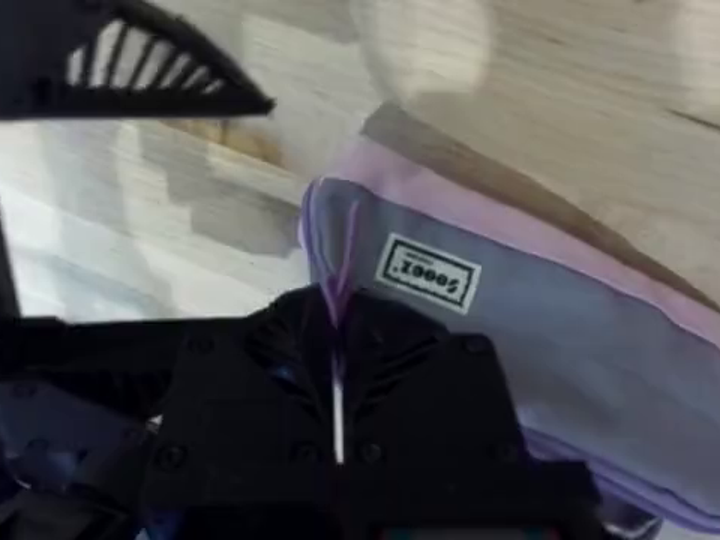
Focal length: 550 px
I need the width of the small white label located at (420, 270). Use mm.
about 20 mm
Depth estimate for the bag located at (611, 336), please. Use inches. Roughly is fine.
about 9 in
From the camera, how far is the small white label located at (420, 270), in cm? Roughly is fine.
about 22 cm
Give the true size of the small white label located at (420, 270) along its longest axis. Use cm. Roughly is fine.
about 4 cm
